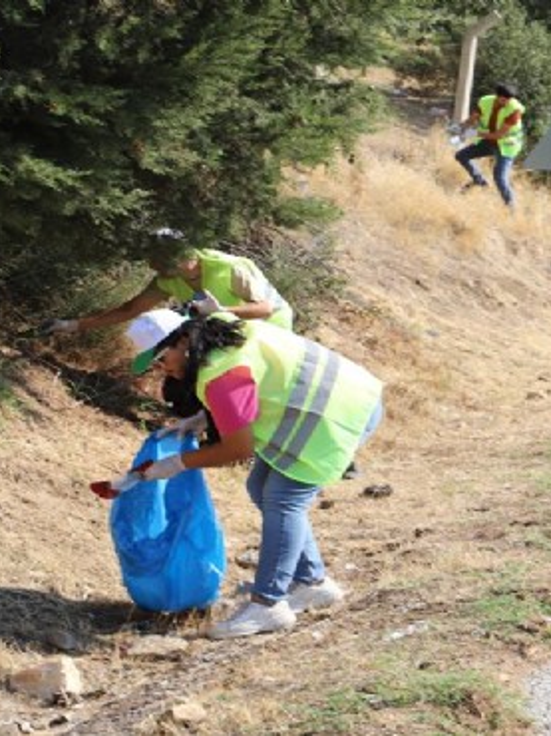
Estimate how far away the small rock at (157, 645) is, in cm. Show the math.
Edges: (127, 647), (189, 646)
Actual size ≈ 24.0 cm
Size in the image = √((189 − 127)² + (647 − 646)²) = 62 px
Focal length ≈ 1760 px
Depth = focal length × actual size ÷ size in the image = 1760 × 24.0 ÷ 62 = 681.3 cm
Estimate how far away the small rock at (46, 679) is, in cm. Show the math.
Edges: (10, 688), (80, 669)
Actual size ≈ 25.6 cm
Size in the image = √((80 − 10)² + (688 − 669)²) = 73 px
Depth = focal length × actual size ÷ size in the image = 1760 × 25.6 ÷ 73 = 617.2 cm
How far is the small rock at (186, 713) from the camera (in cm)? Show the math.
Edges: (168, 708), (207, 717)
Actual size ≈ 12.4 cm
Size in the image = √((207 − 168)² + (717 − 708)²) = 40 px
Depth = focal length × actual size ÷ size in the image = 1760 × 12.4 ÷ 40 = 545.6 cm
